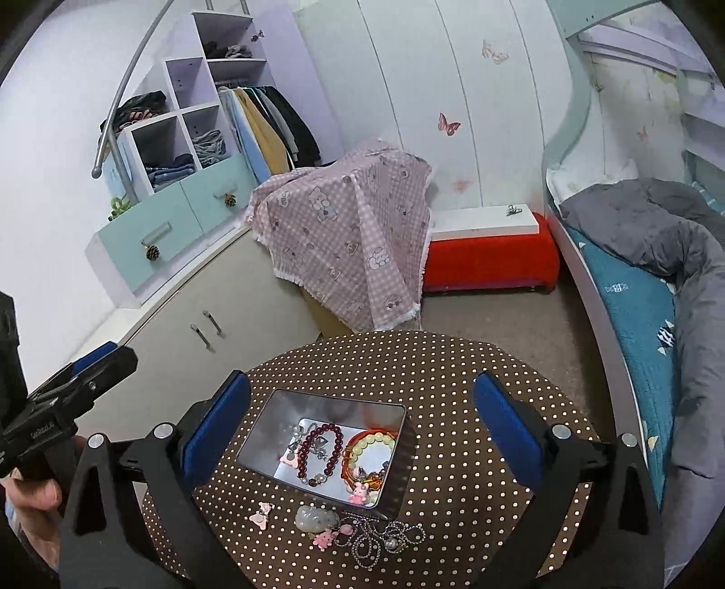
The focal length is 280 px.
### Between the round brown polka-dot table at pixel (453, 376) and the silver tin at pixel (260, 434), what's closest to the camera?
the silver tin

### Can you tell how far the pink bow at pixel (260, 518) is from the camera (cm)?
20.4 cm

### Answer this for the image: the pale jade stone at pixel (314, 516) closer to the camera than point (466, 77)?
yes

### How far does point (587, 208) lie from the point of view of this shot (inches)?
33.5 in

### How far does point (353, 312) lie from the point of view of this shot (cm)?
113.9 cm

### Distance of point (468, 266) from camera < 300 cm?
yes

